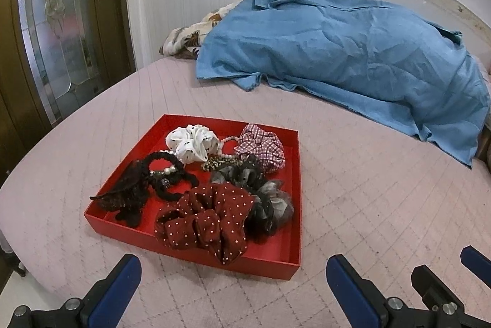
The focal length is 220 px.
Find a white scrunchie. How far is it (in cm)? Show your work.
Position in the image: (191, 143)
Edges: (176, 156), (209, 129)
Size in pixels = √((209 − 176)² + (156 − 129)²) = 43 px
Real size ≈ 5.9 cm
Depth = focal length × real size / size in pixels = 220 × 5.9 / 43 = 30.2 cm
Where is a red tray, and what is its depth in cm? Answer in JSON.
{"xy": [276, 253], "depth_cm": 22.6}
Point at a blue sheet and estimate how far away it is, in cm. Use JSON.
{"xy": [372, 57], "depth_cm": 41.9}
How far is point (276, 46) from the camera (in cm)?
50.3
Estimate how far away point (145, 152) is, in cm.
32.2
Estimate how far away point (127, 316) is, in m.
0.175
